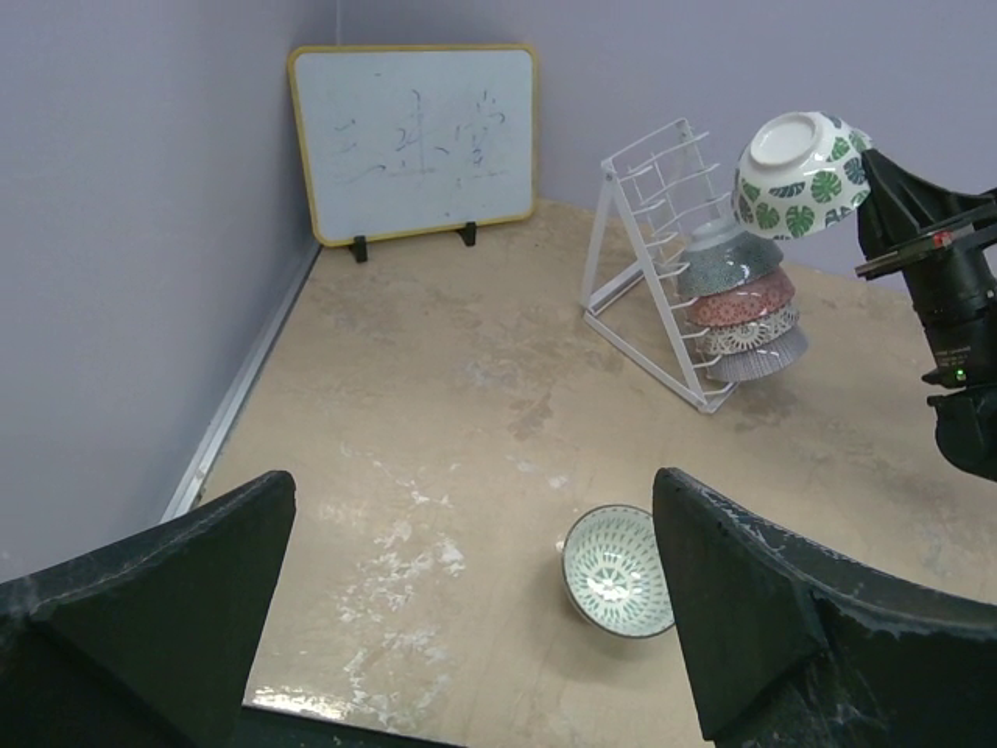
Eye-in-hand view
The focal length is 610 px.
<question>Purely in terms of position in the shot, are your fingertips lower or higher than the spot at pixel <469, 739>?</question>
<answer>higher</answer>
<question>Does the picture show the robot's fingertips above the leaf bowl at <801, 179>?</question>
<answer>no</answer>
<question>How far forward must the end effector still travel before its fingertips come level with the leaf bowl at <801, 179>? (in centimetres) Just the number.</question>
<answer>35.7</answer>
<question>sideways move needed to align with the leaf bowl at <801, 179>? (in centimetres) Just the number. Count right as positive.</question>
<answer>24.6</answer>
